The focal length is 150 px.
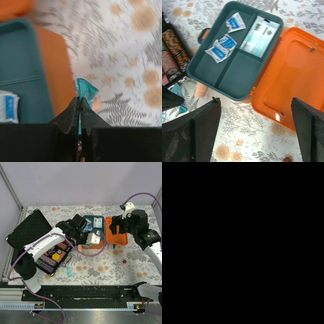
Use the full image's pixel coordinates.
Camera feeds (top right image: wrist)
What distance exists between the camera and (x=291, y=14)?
46.9 cm

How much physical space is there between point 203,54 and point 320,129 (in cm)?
33.3

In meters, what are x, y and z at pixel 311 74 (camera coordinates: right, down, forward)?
(0.164, -0.015, 0.335)

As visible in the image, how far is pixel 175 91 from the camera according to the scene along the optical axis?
0.445m

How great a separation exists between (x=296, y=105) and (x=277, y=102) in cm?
20.7

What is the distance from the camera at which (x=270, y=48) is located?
0.318 m

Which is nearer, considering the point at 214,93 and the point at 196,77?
the point at 196,77

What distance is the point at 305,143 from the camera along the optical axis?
0.103 meters

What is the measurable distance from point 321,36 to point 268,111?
30.2 cm

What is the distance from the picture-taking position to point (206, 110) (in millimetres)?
112

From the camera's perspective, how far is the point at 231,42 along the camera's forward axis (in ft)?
1.183

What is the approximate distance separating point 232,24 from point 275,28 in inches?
4.37

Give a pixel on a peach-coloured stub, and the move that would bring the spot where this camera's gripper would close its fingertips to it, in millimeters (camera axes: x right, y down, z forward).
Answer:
(200, 90), offset (-137, 8, 291)

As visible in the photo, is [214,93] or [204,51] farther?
[214,93]

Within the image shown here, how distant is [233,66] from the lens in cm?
35.0

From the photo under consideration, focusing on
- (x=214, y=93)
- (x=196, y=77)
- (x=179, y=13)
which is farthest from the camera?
(x=179, y=13)

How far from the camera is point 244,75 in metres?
0.340

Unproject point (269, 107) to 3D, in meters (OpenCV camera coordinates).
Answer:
(0.058, 0.059, 0.321)
